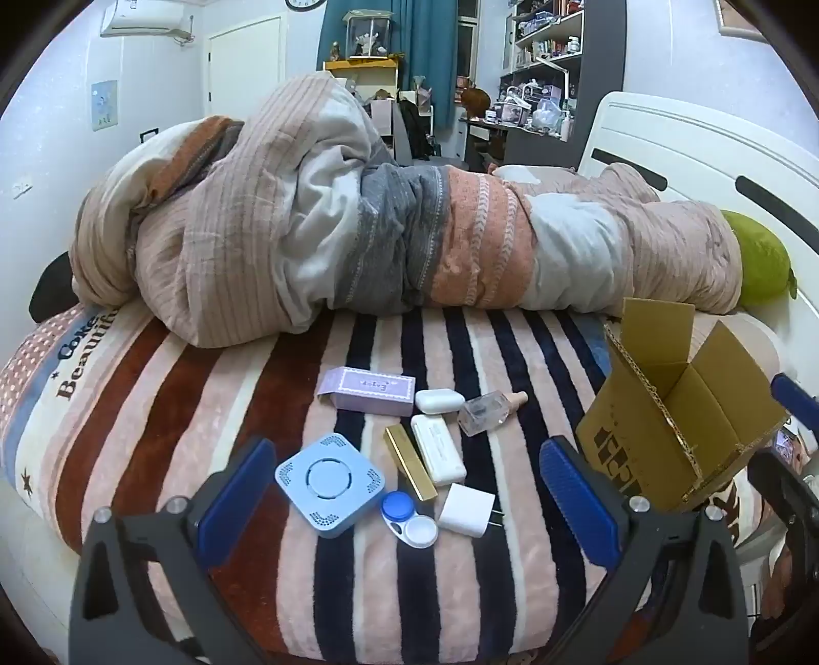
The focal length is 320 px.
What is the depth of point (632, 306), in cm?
25.2
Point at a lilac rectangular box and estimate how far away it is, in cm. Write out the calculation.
Location: (353, 389)
Endpoints: (320, 384), (414, 398)
Size in pixels = sqrt((414 - 320)^2 + (398 - 384)^2) = 95 px
Actual size ≈ 10.8 cm
Distance from the camera = focal length * actual size / size in pixels = 320 * 10.8 / 95 = 36.4 cm
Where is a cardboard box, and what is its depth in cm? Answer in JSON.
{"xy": [669, 428], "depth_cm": 15.0}
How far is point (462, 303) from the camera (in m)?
0.48
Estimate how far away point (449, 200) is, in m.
0.40
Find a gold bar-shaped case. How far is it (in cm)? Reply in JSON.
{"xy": [399, 444], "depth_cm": 30.7}
